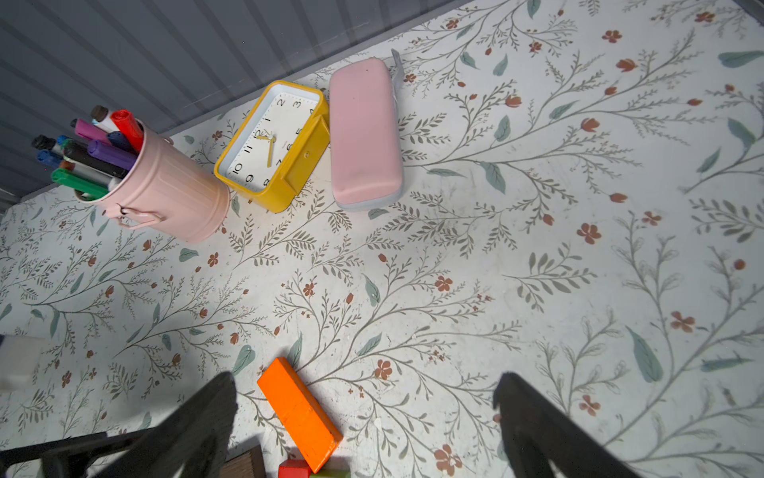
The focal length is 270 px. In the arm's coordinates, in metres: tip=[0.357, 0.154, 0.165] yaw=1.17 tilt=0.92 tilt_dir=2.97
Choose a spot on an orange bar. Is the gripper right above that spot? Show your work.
Orange bar: at (316, 437)
Going straight down, the gripper lands at: (422, 373)
Offset right in the image ≈ -0.089 m
Offset up in the image ≈ -0.046 m
Image right, in the arm's axes = (cos(yaw), sin(yaw)) = (cos(1.17), sin(1.17)) = (0.390, 0.921)
Image up, in the arm's axes = (-sin(yaw), cos(yaw)) = (-0.921, 0.390)
Move = offset right × image right + offset up × image up = -0.089 × (0.390, 0.921) + (-0.046) × (-0.921, 0.390) = (0.008, -0.100) m
Target = tip + move = (0.357, 0.154) + (0.008, -0.100) = (0.365, 0.054) m
Distance to move = √(0.008² + (-0.100)²) = 0.100 m
Lined up (within 0.02 m)? 0.100 ≥ 0.02, so no
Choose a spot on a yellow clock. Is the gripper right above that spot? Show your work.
Yellow clock: at (266, 163)
Going straight down, the gripper lands at: (422, 373)
Offset right in the image ≈ -0.167 m
Offset up in the image ≈ 0.212 m
Image right, in the arm's axes = (cos(yaw), sin(yaw)) = (cos(1.17), sin(1.17)) = (0.390, 0.921)
Image up, in the arm's axes = (-sin(yaw), cos(yaw)) = (-0.921, 0.390)
Move = offset right × image right + offset up × image up = -0.167 × (0.390, 0.921) + 0.212 × (-0.921, 0.390) = (-0.260, -0.071) m
Target = tip + move = (0.357, 0.154) + (-0.260, -0.071) = (0.097, 0.083) m
Distance to move = √((-0.260)² + (-0.071)²) = 0.270 m
Lined up (within 0.02 m)? 0.270 ≥ 0.02, so no
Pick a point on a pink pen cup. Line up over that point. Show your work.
Pink pen cup: at (168, 194)
Going straight down, the gripper lands at: (422, 373)
Offset right in the image ≈ -0.249 m
Offset up in the image ≈ 0.160 m
Image right, in the arm's axes = (cos(yaw), sin(yaw)) = (cos(1.17), sin(1.17)) = (0.390, 0.921)
Image up, in the arm's axes = (-sin(yaw), cos(yaw)) = (-0.921, 0.390)
Move = offset right × image right + offset up × image up = -0.249 × (0.390, 0.921) + 0.160 × (-0.921, 0.390) = (-0.244, -0.167) m
Target = tip + move = (0.357, 0.154) + (-0.244, -0.167) = (0.113, -0.013) m
Distance to move = √((-0.244)² + (-0.167)²) = 0.296 m
Lined up to begin with (within 0.02 m)? 0.296 ≥ 0.02, so no
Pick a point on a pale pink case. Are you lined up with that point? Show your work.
Pale pink case: at (367, 163)
Going straight down, the gripper lands at: (422, 373)
Offset right in the image ≈ -0.036 m
Offset up in the image ≈ 0.176 m
Image right, in the arm's axes = (cos(yaw), sin(yaw)) = (cos(1.17), sin(1.17)) = (0.390, 0.921)
Image up, in the arm's axes = (-sin(yaw), cos(yaw)) = (-0.921, 0.390)
Move = offset right × image right + offset up × image up = -0.036 × (0.390, 0.921) + 0.176 × (-0.921, 0.390) = (-0.176, 0.035) m
Target = tip + move = (0.357, 0.154) + (-0.176, 0.035) = (0.181, 0.189) m
Distance to move = √((-0.176)² + 0.035²) = 0.179 m
Lined up (within 0.02 m)? 0.179 ≥ 0.02, so no
